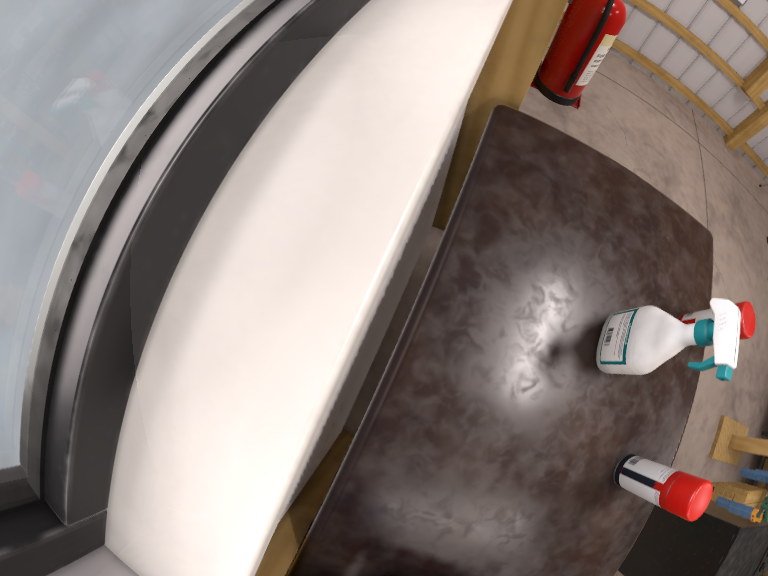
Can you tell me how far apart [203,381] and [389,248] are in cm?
13.6

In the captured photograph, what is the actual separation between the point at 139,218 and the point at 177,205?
0.027 m

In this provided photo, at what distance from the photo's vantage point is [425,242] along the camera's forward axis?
146.5 centimetres

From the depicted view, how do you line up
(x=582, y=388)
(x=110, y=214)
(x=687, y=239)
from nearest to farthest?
(x=110, y=214) < (x=582, y=388) < (x=687, y=239)

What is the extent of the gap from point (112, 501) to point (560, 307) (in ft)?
2.016

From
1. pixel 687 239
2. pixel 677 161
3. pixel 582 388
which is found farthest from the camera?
pixel 677 161

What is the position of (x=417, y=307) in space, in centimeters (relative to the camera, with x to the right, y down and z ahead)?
(5.1, 3.0, 49.0)

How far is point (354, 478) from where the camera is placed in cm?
43.4

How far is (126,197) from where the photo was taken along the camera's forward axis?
0.452 ft

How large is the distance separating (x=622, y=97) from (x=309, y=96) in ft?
8.821

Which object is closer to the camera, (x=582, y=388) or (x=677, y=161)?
(x=582, y=388)

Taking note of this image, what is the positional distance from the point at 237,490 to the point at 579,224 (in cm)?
61.1

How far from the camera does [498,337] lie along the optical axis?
47.1 centimetres

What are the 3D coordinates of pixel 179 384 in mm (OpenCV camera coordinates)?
(-127, 60, 166)

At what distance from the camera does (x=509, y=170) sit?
0.526 meters

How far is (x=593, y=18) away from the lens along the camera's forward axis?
443 mm

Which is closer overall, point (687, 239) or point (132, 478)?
point (132, 478)

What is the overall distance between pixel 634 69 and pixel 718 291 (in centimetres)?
196.9

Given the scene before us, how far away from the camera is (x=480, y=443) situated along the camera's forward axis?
1.443ft

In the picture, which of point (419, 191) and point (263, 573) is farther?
point (263, 573)

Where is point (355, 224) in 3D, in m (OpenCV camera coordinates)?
(-0.016, -0.036, 0.182)

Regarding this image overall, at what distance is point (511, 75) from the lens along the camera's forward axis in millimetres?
537

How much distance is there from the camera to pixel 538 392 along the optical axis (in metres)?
0.451
